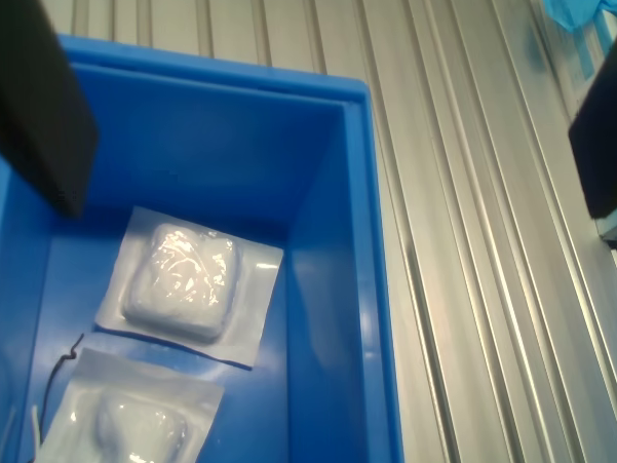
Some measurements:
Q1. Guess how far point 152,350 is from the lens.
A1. 329 millimeters

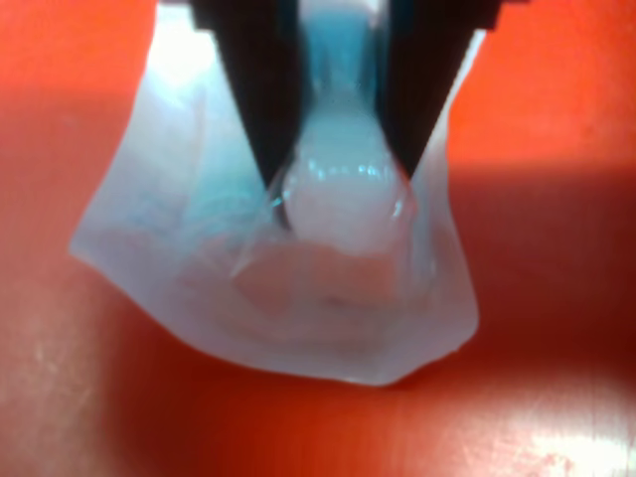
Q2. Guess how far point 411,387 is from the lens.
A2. 99 millimeters

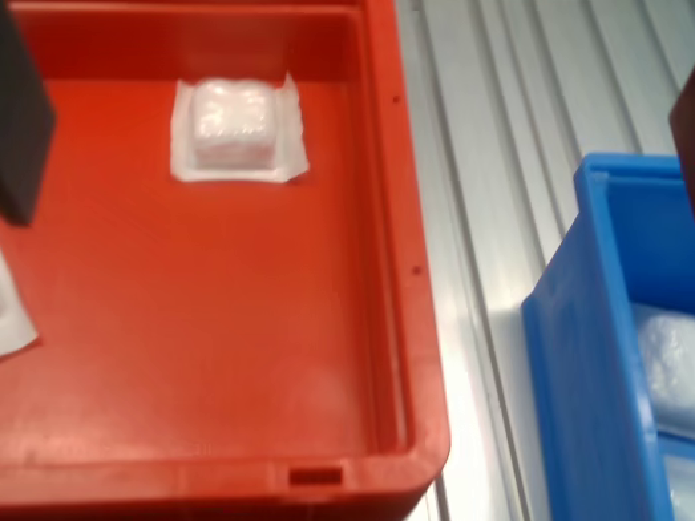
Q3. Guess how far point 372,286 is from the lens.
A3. 421 millimeters

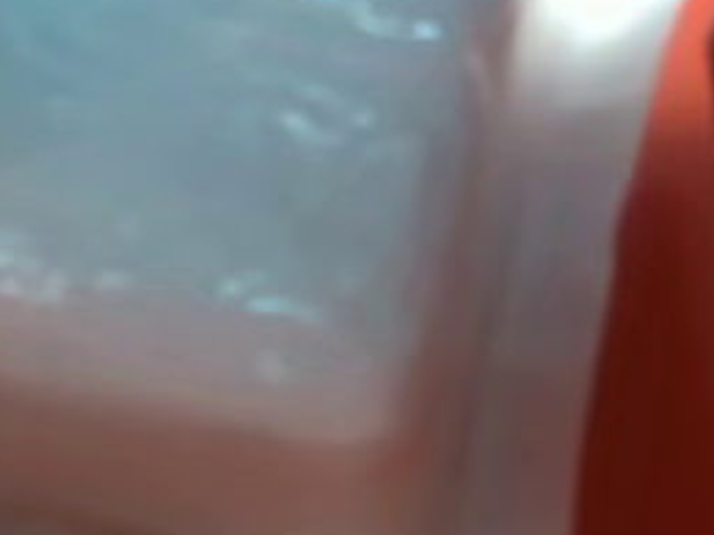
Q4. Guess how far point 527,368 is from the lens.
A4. 106 millimeters

